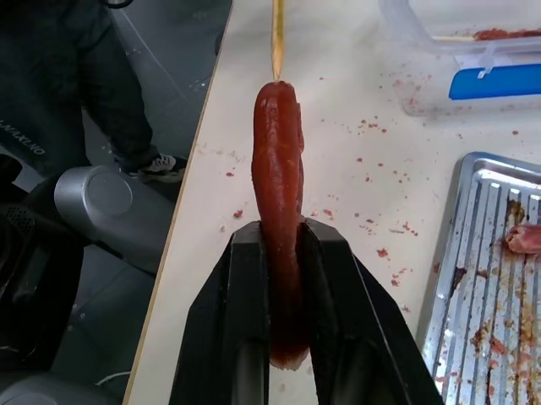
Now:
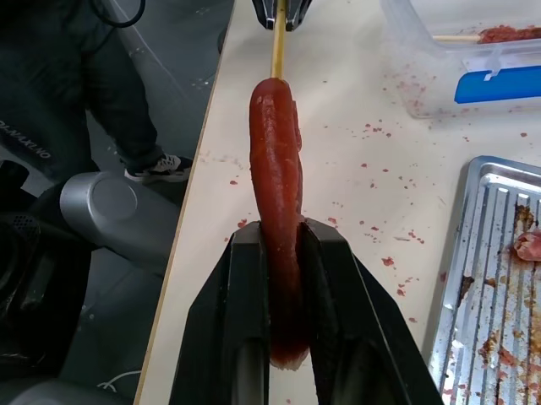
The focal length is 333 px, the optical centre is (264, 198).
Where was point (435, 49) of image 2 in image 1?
[431, 46]
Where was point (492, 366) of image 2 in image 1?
[483, 355]
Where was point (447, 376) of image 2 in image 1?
[439, 364]
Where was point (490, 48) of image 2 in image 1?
[483, 45]
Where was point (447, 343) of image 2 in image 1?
[440, 332]
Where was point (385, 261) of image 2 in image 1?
[379, 252]
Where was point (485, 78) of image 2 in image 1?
[479, 76]
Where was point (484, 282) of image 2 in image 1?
[476, 273]
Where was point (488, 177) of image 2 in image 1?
[480, 173]
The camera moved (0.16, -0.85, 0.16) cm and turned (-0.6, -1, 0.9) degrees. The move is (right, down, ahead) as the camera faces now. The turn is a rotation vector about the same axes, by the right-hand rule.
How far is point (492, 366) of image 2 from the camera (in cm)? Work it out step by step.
In image 1: (483, 355)
Lens distortion: too large to triangulate
Depth ≈ 17.1 cm
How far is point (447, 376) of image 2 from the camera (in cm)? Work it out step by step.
In image 1: (439, 364)
Lens distortion: small
With the camera's turn undone = (439, 364) rotated by (0.6, 1, -0.9) degrees = (448, 358)
Shift in y = 358 − 376 = -18 px
Pixels from centre = 358 − 198 = 160 px
Depth = (focal length × move down − pixels from centre × move ahead) ÷ shift = (333 × (-0.85) − 160 × 0.16) ÷ (-18) = (-283.05 − 25.6) ÷ (-18) = -308.65 ÷ (-18) = 17.1 cm
